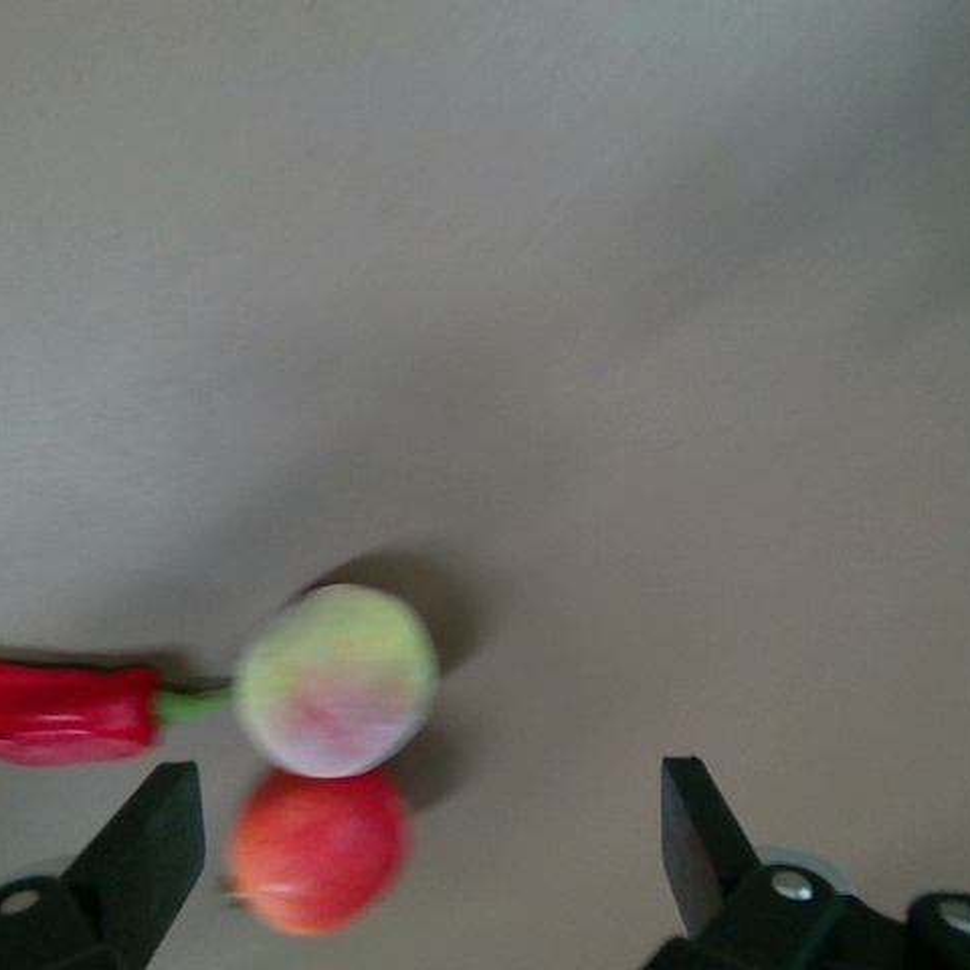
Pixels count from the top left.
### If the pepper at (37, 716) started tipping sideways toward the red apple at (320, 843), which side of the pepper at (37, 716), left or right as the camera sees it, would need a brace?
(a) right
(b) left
(a) right

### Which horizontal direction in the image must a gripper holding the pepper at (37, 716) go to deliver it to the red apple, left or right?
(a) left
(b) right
(b) right

